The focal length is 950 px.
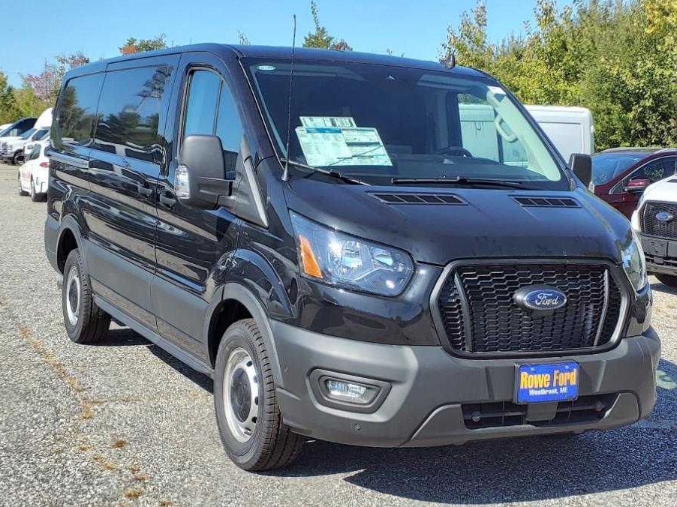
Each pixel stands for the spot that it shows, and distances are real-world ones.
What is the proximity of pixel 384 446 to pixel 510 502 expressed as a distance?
29.1 inches

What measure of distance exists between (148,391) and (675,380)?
11.9 feet

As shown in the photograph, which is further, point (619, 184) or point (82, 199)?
point (619, 184)

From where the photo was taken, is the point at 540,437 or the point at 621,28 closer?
the point at 540,437

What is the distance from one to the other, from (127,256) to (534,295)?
9.93 feet

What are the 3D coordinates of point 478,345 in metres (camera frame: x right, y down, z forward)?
(0.60, 0.39, 4.05)

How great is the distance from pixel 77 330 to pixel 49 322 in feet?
3.29

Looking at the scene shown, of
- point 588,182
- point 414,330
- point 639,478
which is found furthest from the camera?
point 588,182

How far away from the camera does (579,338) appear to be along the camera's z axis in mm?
4253

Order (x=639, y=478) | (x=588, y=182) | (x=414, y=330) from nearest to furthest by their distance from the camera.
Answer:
1. (x=414, y=330)
2. (x=639, y=478)
3. (x=588, y=182)

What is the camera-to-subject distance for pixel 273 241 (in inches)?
171

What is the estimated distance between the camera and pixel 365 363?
3948 mm

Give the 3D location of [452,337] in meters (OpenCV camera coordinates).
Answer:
(0.49, 0.36, 4.01)

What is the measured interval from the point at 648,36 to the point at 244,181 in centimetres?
2464

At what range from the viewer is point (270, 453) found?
4.43 metres

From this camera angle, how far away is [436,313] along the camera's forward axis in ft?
13.0

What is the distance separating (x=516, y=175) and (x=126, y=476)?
254 cm

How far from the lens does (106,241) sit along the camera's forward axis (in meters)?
6.60

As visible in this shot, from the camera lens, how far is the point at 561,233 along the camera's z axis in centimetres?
427

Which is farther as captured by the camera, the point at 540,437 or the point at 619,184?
the point at 619,184

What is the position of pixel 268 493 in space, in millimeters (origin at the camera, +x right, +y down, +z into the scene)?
(-325, 1110, 4375)

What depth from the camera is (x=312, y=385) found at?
406cm

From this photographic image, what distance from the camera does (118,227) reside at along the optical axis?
6.30m
